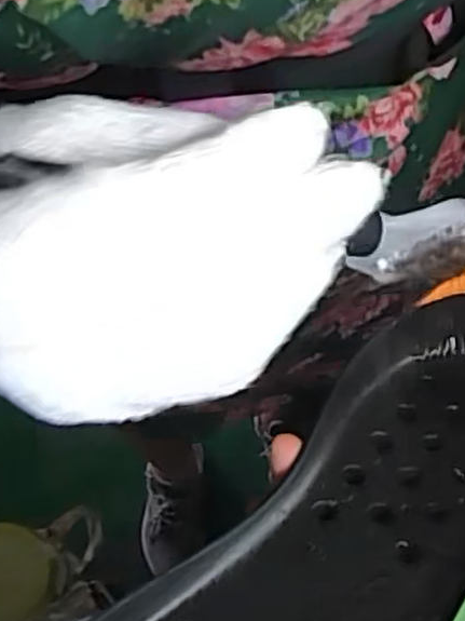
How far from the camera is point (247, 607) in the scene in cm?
22.3

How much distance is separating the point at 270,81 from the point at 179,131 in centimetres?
10.7

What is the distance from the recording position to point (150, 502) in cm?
117.3

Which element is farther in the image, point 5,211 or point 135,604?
point 135,604

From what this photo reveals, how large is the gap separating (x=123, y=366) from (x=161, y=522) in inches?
40.59

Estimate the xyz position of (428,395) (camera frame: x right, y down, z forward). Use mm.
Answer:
(72, 32, 273)

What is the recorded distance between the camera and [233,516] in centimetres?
117.7

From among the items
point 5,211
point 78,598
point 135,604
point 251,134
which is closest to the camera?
point 5,211

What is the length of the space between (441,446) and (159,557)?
980 millimetres

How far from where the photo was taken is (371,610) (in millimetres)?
211

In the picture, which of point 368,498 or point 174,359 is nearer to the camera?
point 174,359

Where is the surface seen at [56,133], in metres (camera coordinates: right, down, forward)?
(-0.045, -0.044, 0.205)

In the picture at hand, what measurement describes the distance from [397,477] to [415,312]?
64 millimetres

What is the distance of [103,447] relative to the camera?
133.2 centimetres

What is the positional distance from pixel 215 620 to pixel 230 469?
3.271ft

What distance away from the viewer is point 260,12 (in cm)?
22.5

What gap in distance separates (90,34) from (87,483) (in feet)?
3.760

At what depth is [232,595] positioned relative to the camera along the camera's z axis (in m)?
0.226

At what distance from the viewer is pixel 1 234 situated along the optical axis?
17.2 centimetres

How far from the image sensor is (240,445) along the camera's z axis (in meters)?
1.207

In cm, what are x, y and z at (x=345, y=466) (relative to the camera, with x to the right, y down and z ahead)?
(3.8, 5.3, 25.1)

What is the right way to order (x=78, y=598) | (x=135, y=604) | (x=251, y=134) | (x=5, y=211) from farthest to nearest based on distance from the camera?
(x=78, y=598) → (x=135, y=604) → (x=251, y=134) → (x=5, y=211)
